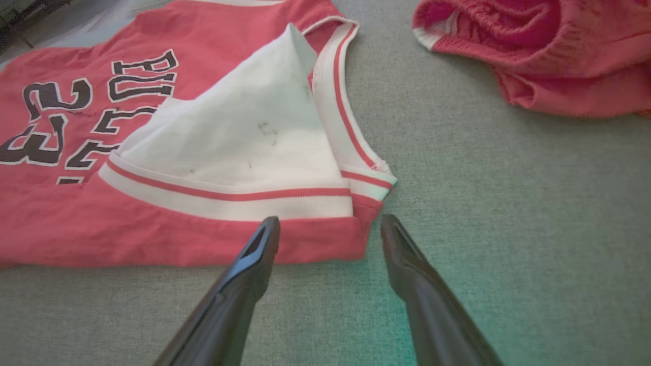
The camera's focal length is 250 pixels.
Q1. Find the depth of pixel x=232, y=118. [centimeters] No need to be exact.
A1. 13 cm.

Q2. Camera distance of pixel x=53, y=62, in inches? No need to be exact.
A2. 9 in.

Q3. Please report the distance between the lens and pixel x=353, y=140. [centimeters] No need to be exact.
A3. 15 cm.

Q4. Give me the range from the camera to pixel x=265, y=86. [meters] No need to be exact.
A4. 0.13 m.

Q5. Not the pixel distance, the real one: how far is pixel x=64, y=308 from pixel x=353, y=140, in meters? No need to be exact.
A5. 0.20 m.

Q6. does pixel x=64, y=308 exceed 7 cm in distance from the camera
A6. Yep.

